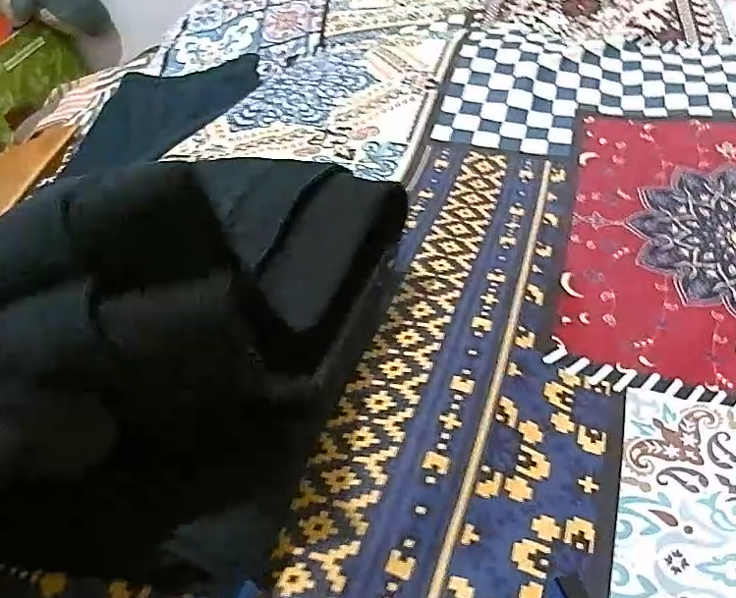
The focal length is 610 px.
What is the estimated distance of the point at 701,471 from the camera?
189 millimetres

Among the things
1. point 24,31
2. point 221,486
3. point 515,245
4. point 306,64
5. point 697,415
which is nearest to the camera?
point 221,486

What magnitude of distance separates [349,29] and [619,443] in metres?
0.56

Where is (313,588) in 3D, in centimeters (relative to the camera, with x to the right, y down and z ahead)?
(-1.5, 7.3, 14.2)

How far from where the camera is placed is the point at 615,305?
0.26 m

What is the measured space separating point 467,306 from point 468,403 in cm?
5.5

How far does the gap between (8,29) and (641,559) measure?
186.0 cm

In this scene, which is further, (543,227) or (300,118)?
(300,118)

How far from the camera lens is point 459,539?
162mm

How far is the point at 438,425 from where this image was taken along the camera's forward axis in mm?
192

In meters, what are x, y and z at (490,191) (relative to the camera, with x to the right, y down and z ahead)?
(0.068, -0.062, 0.336)

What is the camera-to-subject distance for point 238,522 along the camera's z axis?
0.483 feet

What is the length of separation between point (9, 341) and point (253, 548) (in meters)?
0.08

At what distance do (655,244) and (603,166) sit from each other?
0.239 feet

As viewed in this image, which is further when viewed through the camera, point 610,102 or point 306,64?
point 306,64

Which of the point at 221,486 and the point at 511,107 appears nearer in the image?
the point at 221,486

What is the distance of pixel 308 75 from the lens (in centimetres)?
43.4

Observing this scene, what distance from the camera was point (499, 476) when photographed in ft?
0.60

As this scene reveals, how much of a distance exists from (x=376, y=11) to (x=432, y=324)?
1.687ft

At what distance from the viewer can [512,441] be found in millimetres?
197

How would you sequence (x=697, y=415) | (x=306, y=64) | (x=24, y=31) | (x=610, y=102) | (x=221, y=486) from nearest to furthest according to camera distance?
(x=221, y=486)
(x=697, y=415)
(x=610, y=102)
(x=306, y=64)
(x=24, y=31)

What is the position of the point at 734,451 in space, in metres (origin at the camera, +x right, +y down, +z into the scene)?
(0.138, 0.050, 0.193)

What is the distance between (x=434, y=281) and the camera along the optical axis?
26.2cm
